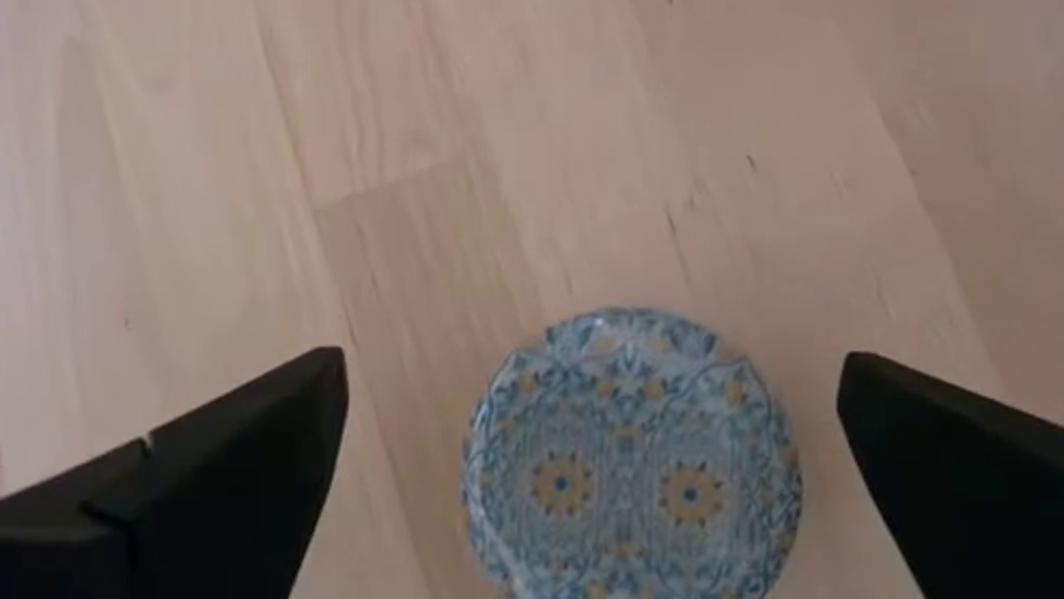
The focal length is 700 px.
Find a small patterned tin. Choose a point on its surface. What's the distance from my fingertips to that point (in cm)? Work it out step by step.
Where the fingertips would meet: pixel (603, 383), depth ≈ 10.9 cm
Small patterned tin: pixel (630, 479), depth ≈ 11.4 cm
Ahead = object depth - fingertip depth = 11.4 - 10.9 = 0.5 cm
Right of the fingertips ≈ 0.5 cm
Down from the fingertips ≈ 1.7 cm
Straight-line distance = √(ahead² + right² + down²) = √(0.5² + 0.5² + 1.7²) = 1.8 cm
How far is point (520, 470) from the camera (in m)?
0.116
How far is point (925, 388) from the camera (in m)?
0.091
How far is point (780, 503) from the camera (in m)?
0.114
